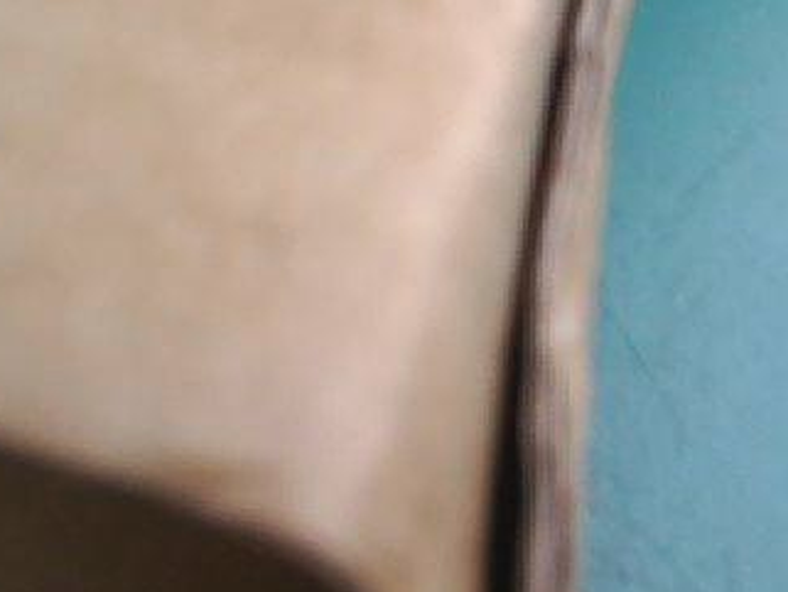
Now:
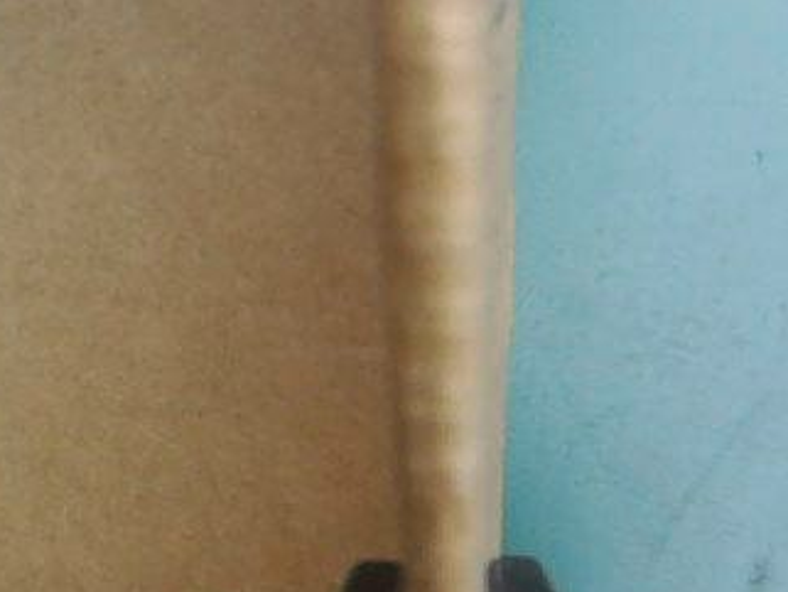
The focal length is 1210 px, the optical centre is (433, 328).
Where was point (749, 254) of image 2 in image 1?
out of view
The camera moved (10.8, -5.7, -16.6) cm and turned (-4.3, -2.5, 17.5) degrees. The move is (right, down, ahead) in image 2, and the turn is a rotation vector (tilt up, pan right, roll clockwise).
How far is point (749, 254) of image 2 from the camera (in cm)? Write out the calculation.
Same point in image 1: out of view, so can't triangulate
Depth by eye ~ 41.2 cm
